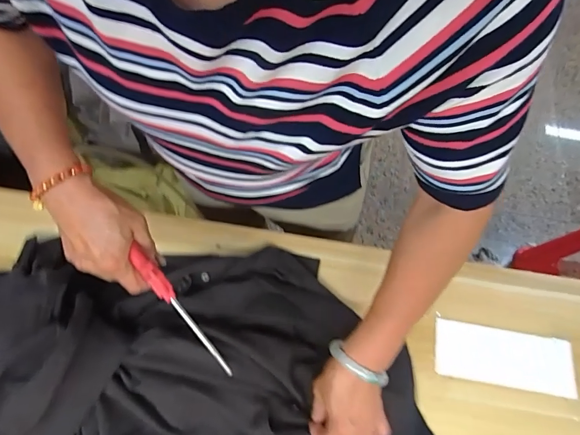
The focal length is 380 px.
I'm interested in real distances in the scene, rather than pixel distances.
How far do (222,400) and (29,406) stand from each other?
0.20 m

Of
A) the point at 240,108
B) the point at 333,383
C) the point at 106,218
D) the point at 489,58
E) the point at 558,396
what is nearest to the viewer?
the point at 489,58

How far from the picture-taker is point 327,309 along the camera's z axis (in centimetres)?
55.0

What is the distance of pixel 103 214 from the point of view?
1.238ft

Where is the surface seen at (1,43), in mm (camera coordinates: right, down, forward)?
(-260, -157, 345)

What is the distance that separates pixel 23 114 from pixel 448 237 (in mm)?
421

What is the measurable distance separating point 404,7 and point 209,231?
45.3cm

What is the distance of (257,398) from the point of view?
0.46 metres

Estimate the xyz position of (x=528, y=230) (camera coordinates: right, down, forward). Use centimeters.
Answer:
(87.5, 4.9, 140.3)

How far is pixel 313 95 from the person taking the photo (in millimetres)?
278

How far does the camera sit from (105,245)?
1.240ft

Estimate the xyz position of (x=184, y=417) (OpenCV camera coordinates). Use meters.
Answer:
(-0.123, 0.234, 0.448)

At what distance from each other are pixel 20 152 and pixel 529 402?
0.68 metres

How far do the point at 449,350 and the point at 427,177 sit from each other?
0.31 meters

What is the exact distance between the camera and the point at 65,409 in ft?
1.36

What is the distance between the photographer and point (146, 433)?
1.447 feet

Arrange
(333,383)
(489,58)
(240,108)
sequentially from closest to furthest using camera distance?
(489,58) → (240,108) → (333,383)

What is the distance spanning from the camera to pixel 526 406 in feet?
1.72

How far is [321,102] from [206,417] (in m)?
0.38

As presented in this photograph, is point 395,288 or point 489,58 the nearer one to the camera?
point 489,58

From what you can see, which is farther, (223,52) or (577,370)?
(577,370)

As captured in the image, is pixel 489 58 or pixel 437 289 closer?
pixel 489 58
